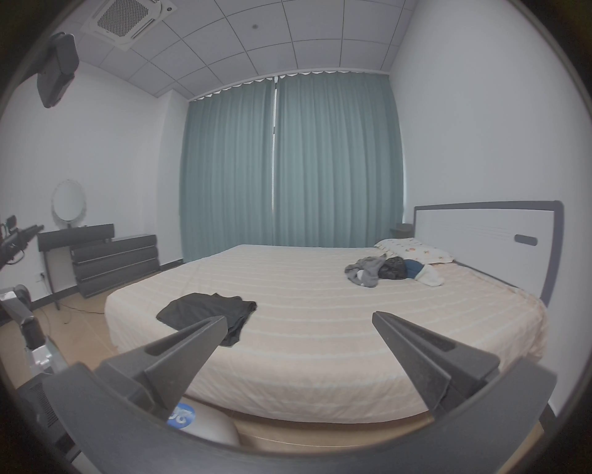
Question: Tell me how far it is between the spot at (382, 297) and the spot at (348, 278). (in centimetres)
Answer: 23.3 centimetres

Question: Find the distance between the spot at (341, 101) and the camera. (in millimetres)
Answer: 1705 millimetres

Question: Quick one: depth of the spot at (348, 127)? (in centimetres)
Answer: 174.8 centimetres

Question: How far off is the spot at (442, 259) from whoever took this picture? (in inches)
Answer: 35.5 inches

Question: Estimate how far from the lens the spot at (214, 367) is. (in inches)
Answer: 12.6 inches

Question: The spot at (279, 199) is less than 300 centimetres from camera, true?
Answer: yep

